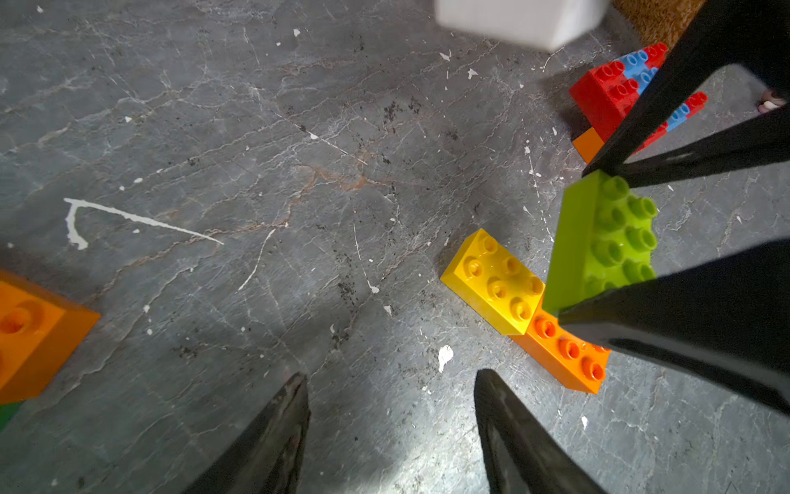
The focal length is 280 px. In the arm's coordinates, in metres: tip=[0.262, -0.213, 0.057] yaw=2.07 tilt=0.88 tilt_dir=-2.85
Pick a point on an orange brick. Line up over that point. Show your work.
Orange brick: pixel (568, 350)
Going straight down, the gripper lands at: (372, 380)
Error right in the image ~ 0.106 m
Error up in the image ~ 0.012 m
Image right, in the arm's axes = (cos(yaw), sin(yaw)) = (cos(2.07), sin(2.07)) = (-0.479, 0.878)
Image up, in the arm's axes = (-sin(yaw), cos(yaw)) = (-0.878, -0.479)
Move = error right * image right + error up * image up = 0.106 * (-0.479, 0.878) + 0.012 * (-0.878, -0.479) = (-0.061, 0.087) m
Target = tip + move = (0.262, -0.213) + (-0.061, 0.087) = (0.201, -0.126) m
Length of the move = sqrt((-0.061)**2 + 0.087**2) = 0.106 m
Lined up before the move (within 0.02 m)? 0.106 >= 0.02, so no
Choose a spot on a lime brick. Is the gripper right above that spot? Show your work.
Lime brick: pixel (599, 243)
Going straight down, the gripper lands at: (372, 380)
Error right in the image ~ 0.081 m
Error up in the image ~ 0.049 m
Image right, in the arm's axes = (cos(yaw), sin(yaw)) = (cos(2.07), sin(2.07)) = (-0.479, 0.878)
Image up, in the arm's axes = (-sin(yaw), cos(yaw)) = (-0.878, -0.479)
Move = error right * image right + error up * image up = 0.081 * (-0.479, 0.878) + 0.049 * (-0.878, -0.479) = (-0.082, 0.048) m
Target = tip + move = (0.262, -0.213) + (-0.082, 0.048) = (0.180, -0.165) m
Length of the move = sqrt((-0.082)**2 + 0.048**2) = 0.095 m
Lined up (within 0.02 m)? 0.095 >= 0.02, so no
